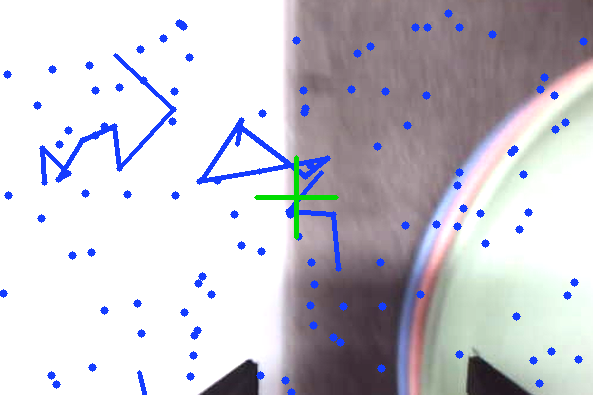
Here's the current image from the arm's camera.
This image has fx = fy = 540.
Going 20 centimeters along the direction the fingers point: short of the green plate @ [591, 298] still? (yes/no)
No.

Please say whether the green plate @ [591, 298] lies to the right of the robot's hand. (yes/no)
Yes.

